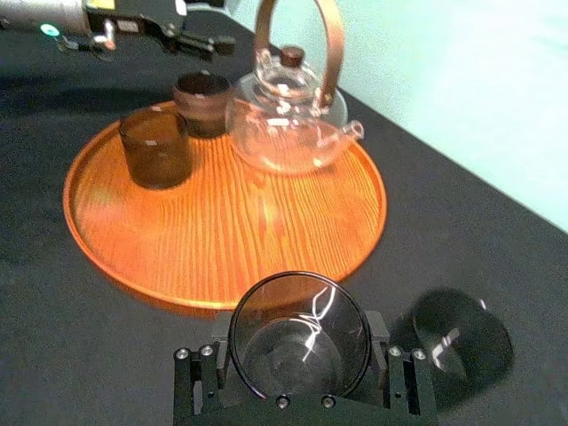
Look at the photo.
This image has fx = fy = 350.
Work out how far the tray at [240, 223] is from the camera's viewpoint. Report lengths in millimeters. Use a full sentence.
The z-distance from the camera to the tray at [240, 223] is 346 mm.
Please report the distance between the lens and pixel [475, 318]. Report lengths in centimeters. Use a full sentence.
Measured from the camera, pixel [475, 318] is 24.8 cm away.
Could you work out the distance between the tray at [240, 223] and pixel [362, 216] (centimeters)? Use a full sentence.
The straight-line distance between the tray at [240, 223] and pixel [362, 216] is 12.8 cm.
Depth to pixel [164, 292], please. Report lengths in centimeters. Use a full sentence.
From the lens, pixel [164, 292] is about 28.1 cm away.
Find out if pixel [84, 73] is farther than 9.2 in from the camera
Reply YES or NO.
YES.
